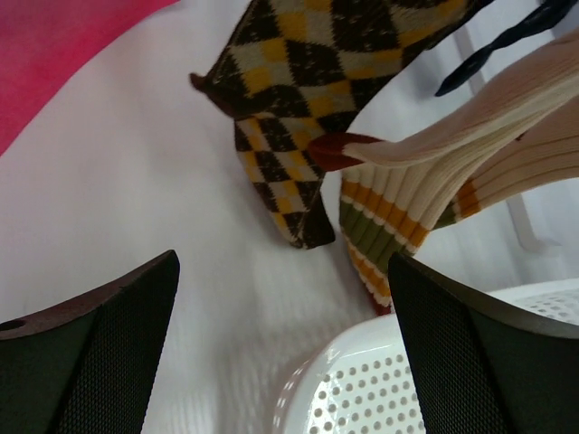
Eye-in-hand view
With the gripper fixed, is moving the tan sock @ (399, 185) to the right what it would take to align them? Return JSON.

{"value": false}

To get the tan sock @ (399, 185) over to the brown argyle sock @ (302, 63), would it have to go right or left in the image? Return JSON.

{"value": "left"}

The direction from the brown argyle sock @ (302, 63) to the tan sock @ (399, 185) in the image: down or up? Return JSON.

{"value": "down"}

